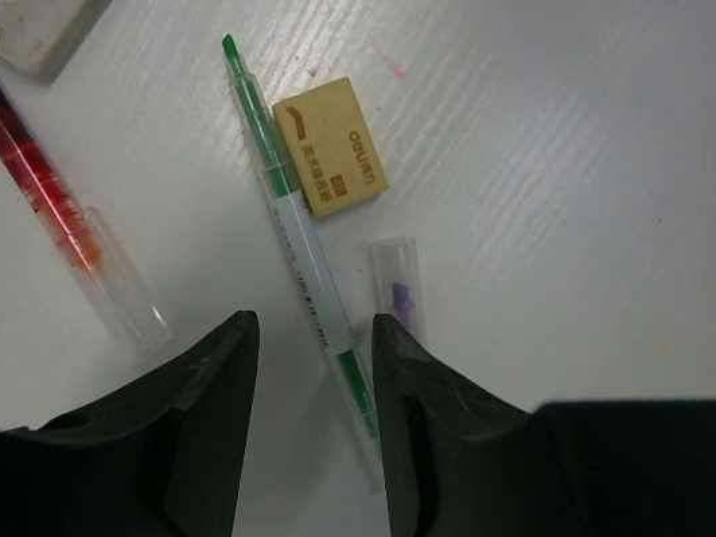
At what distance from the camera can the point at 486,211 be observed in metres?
0.160

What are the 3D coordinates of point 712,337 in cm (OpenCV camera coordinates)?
(11.8, 2.3, 17.9)

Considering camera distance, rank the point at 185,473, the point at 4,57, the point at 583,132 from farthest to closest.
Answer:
the point at 583,132 → the point at 4,57 → the point at 185,473

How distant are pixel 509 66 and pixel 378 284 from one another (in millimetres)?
74

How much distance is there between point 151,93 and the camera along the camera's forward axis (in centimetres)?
14.0

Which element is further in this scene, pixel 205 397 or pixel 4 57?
pixel 4 57

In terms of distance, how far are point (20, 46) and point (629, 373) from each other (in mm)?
201

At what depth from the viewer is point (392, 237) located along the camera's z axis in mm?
157

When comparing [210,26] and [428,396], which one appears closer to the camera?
[428,396]

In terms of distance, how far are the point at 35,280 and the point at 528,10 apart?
16.0 centimetres

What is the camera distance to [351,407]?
16.3cm

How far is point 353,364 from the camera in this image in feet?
0.517

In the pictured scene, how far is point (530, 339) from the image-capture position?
16.9 centimetres

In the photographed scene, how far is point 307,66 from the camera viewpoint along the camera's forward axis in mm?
145

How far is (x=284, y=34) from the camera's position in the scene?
5.62 inches

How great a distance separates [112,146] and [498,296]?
4.77 inches

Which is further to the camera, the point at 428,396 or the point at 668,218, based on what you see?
the point at 668,218

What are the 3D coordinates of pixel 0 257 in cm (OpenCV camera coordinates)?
(-10.0, -0.3, 14.1)

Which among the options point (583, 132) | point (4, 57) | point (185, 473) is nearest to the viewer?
point (185, 473)

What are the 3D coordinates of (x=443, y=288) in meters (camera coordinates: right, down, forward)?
(0.026, 0.006, 0.161)

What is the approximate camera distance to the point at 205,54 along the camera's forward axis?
0.141 metres

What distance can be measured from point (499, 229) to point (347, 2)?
0.258 ft
